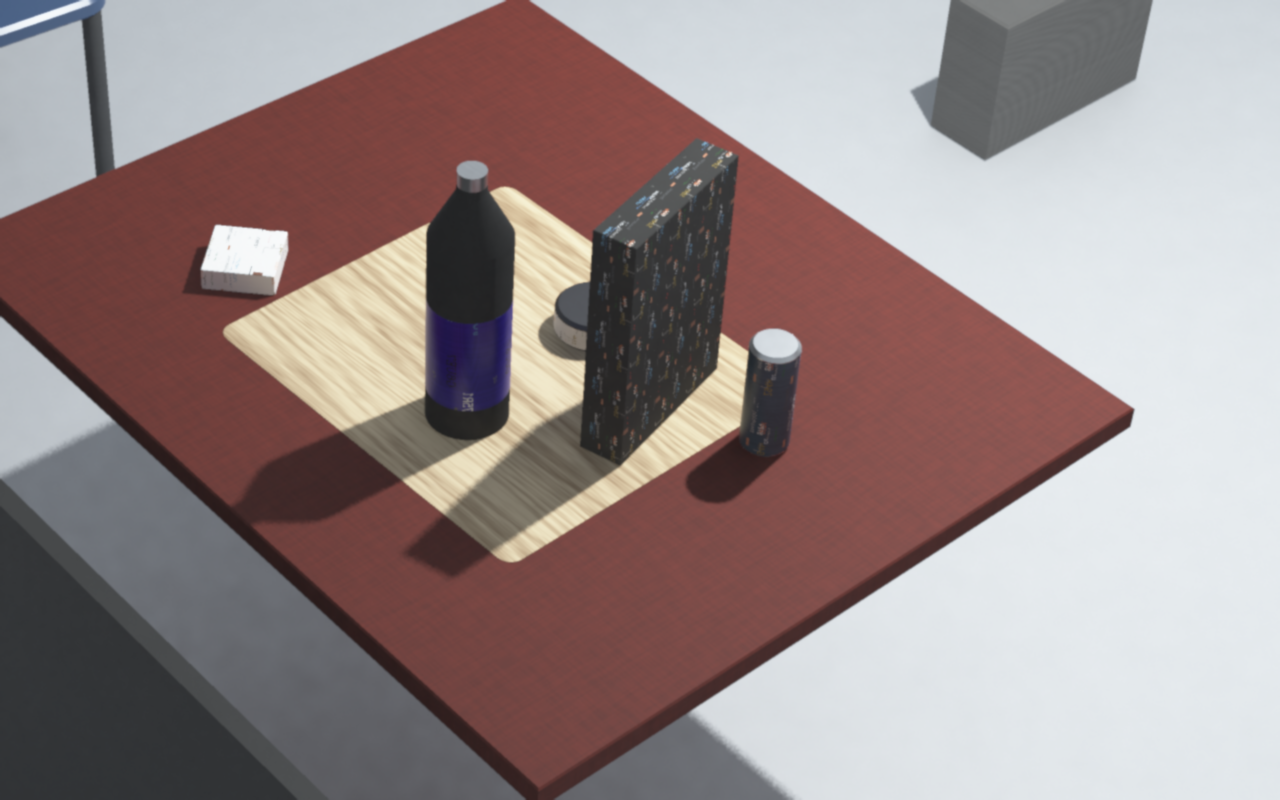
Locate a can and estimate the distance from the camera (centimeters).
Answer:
(769,392), 270.9 centimeters

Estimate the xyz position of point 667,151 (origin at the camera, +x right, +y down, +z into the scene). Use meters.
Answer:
(0.032, -0.292, 3.164)

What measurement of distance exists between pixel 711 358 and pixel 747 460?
0.137m

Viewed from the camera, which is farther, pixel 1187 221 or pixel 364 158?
pixel 1187 221

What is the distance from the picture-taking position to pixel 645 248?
2580 mm

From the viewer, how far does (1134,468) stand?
3771 mm

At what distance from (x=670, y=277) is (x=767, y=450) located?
0.223m

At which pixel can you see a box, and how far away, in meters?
(244,260), 2.921 meters

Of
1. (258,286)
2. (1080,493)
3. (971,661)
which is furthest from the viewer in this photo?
(1080,493)

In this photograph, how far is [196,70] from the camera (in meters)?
4.366

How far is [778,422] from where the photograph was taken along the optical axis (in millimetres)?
2737

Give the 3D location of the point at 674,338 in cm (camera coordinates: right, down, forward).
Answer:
(3.5, -6.2, 273.4)

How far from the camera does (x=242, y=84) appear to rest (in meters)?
4.344

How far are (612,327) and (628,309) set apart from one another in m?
0.035

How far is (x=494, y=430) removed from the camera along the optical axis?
277.0 cm

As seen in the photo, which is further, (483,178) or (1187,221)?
(1187,221)

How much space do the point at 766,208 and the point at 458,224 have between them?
0.586 m

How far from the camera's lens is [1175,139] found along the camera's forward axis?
14.375 ft

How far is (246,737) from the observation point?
7.540 feet
